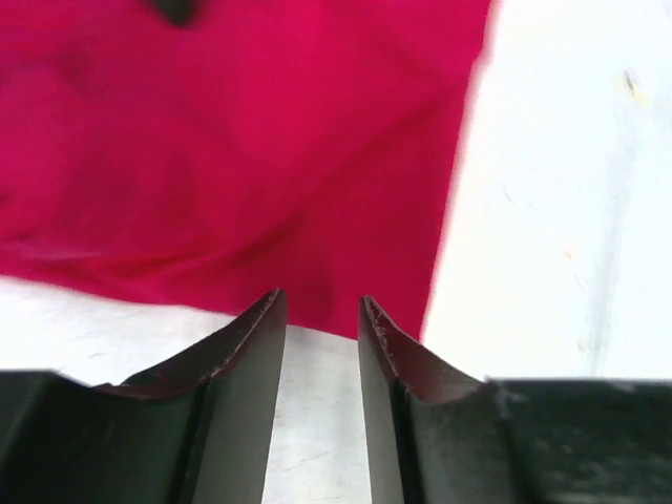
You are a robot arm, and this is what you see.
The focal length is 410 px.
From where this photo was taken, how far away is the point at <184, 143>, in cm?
19.2 centimeters.

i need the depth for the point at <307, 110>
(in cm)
20.5 centimeters.

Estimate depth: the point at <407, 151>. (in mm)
214 millimeters.

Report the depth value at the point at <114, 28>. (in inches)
7.9 inches.

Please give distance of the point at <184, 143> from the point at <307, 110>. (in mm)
61 millimeters.

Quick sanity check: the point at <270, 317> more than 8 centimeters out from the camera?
Yes.

